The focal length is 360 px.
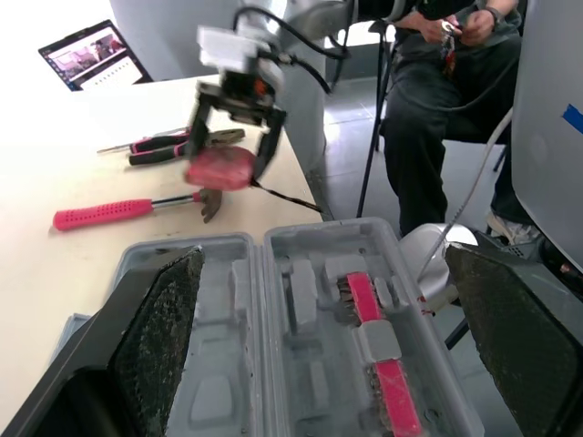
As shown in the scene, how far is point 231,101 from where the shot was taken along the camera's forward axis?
321 millimetres

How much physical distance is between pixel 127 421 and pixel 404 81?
1123 mm

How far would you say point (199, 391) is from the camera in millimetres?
224

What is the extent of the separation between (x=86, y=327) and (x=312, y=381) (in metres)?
0.193

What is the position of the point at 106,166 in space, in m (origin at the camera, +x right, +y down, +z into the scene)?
(-0.234, -0.066, 0.441)

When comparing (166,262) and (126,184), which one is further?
(126,184)

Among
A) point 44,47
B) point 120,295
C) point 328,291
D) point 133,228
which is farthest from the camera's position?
point 44,47

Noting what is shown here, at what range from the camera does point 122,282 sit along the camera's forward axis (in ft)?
0.234

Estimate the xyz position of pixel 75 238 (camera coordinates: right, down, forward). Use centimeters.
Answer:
(-22.0, 2.0, 35.5)

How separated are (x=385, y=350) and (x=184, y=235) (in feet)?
0.702

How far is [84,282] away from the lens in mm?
311

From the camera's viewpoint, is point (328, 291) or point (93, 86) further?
point (93, 86)

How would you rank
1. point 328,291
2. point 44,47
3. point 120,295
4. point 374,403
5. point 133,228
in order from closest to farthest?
1. point 120,295
2. point 374,403
3. point 328,291
4. point 133,228
5. point 44,47

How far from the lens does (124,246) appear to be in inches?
13.51

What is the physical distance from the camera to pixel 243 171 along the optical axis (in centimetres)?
32.2

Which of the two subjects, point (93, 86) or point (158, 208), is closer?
point (158, 208)

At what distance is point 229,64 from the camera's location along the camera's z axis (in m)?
0.280

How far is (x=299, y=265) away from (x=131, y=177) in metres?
0.254

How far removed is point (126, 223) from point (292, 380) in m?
0.245

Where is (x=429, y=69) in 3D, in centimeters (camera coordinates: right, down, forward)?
(39.1, -43.4, 103.1)

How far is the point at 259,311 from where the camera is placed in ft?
0.842

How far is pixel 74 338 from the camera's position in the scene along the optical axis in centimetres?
6.1

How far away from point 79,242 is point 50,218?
6.0 centimetres
